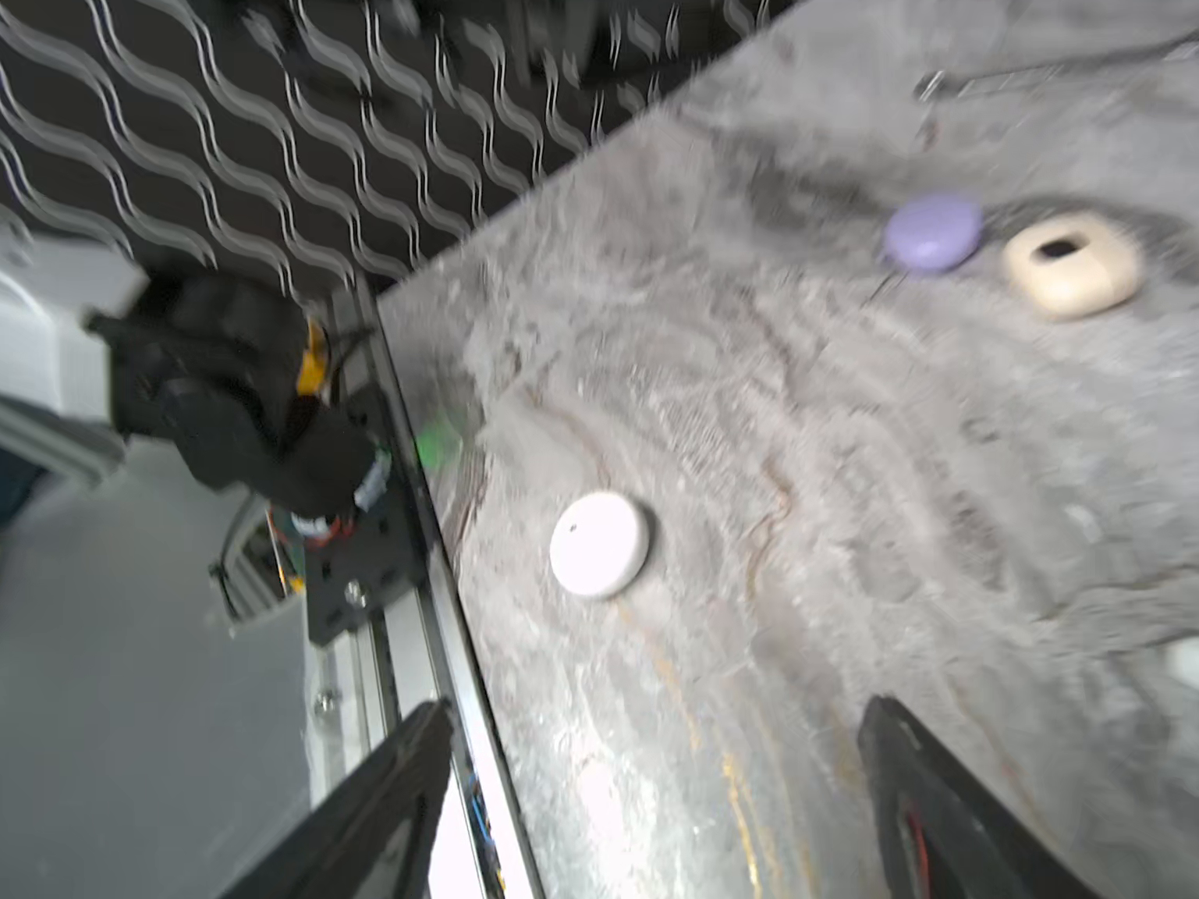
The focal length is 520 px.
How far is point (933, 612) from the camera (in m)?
0.200
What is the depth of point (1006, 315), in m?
0.263
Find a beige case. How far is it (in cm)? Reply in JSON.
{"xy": [1070, 258], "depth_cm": 24.0}
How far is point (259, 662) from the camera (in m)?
0.301
